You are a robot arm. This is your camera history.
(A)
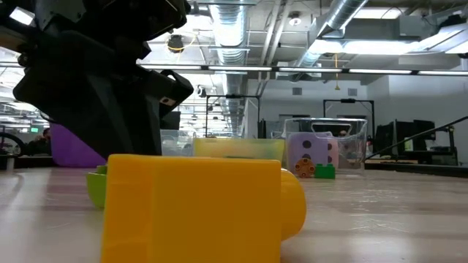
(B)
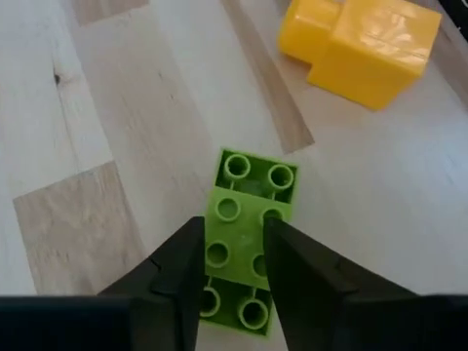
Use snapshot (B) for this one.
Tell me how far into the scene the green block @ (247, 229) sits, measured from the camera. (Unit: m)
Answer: 0.106 m.
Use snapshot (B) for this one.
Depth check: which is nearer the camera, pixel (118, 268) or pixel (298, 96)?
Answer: Pixel (118, 268), by the look of it.
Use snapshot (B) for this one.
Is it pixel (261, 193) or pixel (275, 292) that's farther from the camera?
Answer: The more distant is pixel (261, 193).
